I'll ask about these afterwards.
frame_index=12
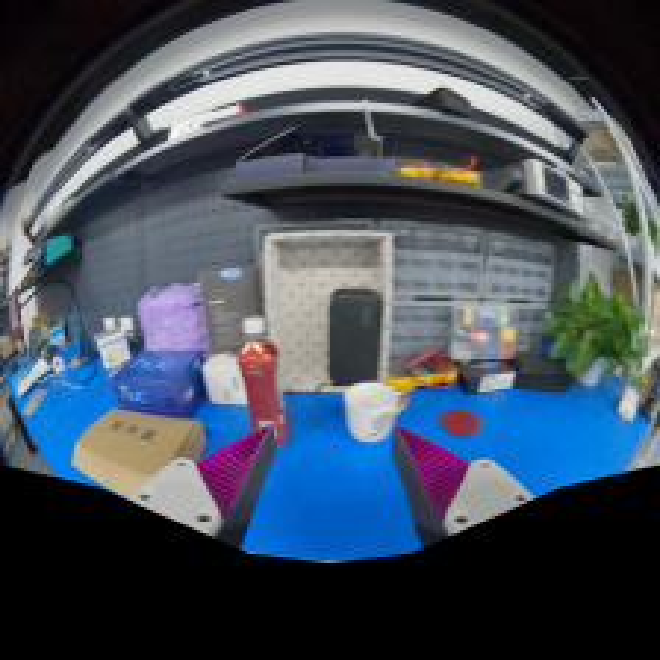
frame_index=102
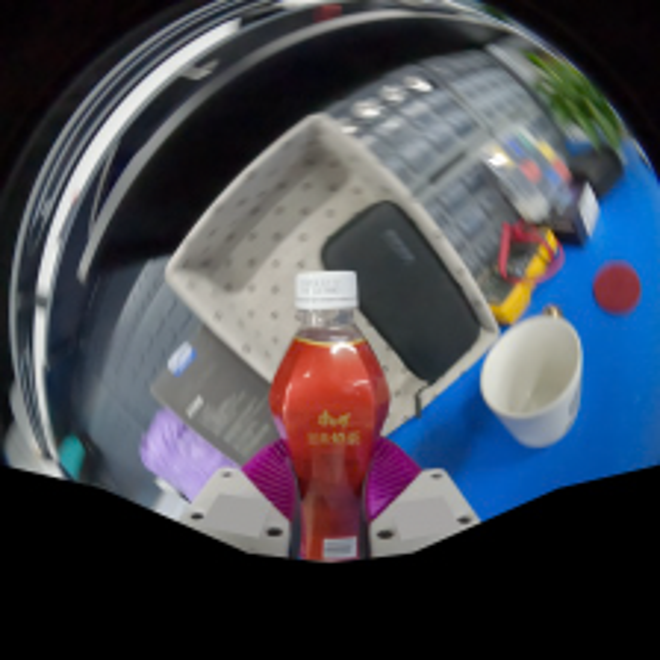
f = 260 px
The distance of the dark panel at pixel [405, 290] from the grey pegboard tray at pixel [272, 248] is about 175mm.
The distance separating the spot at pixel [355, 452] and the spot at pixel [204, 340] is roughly 298mm.
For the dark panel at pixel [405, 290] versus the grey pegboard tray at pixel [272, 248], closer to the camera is the dark panel.
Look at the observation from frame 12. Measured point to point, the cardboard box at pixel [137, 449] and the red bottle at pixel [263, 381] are 259mm apart.
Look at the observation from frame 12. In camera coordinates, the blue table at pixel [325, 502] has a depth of 296mm.
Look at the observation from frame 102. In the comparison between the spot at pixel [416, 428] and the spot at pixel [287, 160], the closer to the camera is the spot at pixel [287, 160].
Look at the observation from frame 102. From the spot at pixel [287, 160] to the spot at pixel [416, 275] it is 196mm.
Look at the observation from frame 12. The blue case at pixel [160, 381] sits 411mm from the camera.
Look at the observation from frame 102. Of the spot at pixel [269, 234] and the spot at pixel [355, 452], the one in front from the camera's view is the spot at pixel [355, 452].
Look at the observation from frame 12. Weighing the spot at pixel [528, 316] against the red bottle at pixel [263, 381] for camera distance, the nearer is the red bottle at pixel [263, 381].
